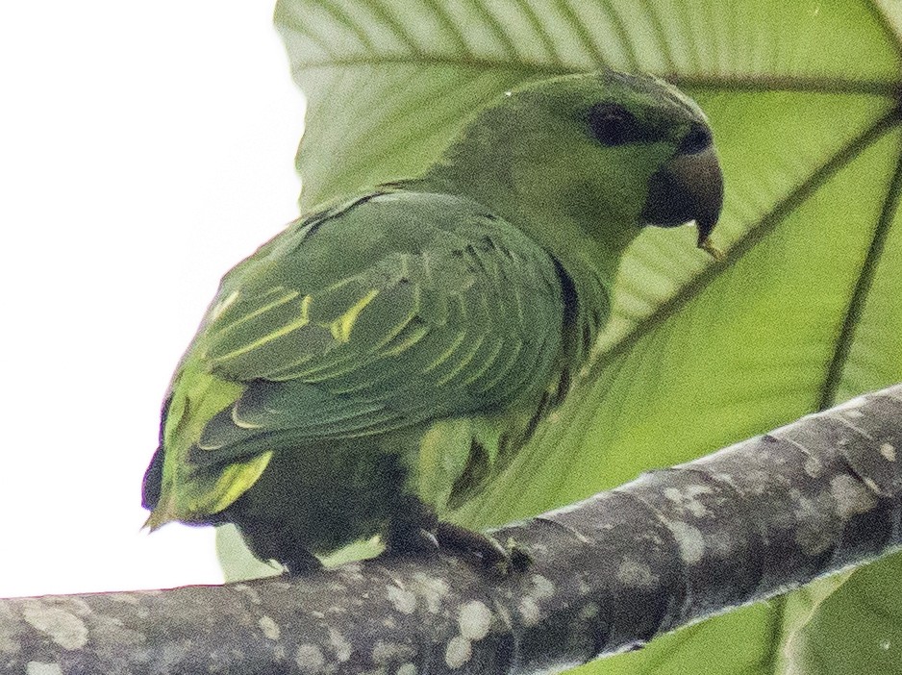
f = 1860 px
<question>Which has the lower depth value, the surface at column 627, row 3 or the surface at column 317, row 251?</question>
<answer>The surface at column 317, row 251</answer>
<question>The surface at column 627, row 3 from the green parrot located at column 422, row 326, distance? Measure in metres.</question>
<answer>0.190 m</answer>
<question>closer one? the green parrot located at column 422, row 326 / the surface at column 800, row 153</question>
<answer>The green parrot located at column 422, row 326</answer>
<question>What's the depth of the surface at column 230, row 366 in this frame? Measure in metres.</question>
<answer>0.577 m</answer>
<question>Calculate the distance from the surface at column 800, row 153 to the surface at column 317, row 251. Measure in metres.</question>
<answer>0.215 m</answer>
